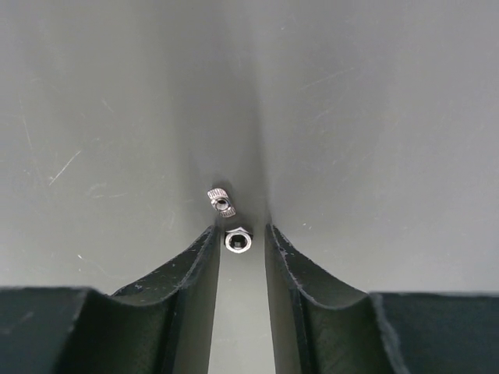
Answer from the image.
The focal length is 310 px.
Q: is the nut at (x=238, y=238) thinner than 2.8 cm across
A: Yes
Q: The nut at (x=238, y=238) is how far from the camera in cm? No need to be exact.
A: Approx. 15 cm
